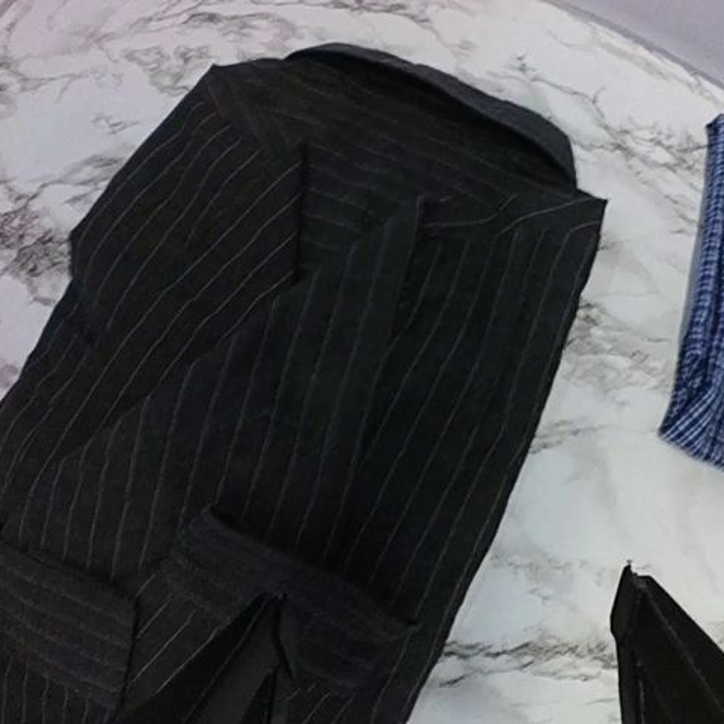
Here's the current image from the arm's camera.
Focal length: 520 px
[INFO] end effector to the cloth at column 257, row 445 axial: 4 inches.
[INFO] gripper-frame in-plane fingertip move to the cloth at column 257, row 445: Left 3 inches, down 1 inch.
